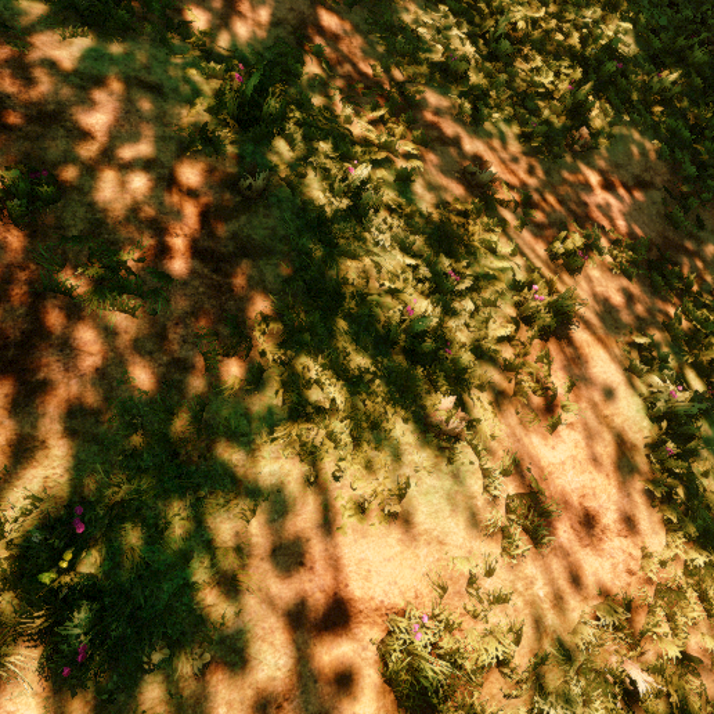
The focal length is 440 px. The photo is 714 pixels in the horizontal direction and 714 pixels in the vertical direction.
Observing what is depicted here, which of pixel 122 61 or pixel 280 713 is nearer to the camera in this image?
pixel 280 713

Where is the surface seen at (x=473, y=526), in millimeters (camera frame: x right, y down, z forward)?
(1013, 1467, 4075)

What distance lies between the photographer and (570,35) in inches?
282

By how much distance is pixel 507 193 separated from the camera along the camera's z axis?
584cm

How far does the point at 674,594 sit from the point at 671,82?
25.8 ft

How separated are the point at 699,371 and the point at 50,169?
752 centimetres

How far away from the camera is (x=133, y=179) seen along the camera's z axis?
402 centimetres

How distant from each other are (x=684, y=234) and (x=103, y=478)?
8.24 meters

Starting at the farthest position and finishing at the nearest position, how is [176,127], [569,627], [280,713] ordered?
[176,127] → [569,627] → [280,713]

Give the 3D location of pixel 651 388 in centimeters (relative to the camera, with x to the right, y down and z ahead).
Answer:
(333, 33, 527)

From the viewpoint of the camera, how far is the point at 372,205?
4811mm

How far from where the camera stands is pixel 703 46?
312 inches

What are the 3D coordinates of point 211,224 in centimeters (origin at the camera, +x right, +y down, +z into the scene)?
(-143, -130, 417)

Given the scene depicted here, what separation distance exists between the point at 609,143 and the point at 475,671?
7326 mm

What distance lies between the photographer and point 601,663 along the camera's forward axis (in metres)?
4.07

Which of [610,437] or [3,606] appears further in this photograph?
[610,437]

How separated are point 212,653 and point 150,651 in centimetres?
40

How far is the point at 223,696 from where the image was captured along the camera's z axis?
3.07 metres

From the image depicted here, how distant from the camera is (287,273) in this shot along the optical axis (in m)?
4.28

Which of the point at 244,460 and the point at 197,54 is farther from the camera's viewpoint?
the point at 197,54

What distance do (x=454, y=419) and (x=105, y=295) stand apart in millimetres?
3310

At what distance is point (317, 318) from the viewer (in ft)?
13.7

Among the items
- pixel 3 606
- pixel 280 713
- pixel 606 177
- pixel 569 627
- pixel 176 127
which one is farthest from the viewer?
pixel 606 177
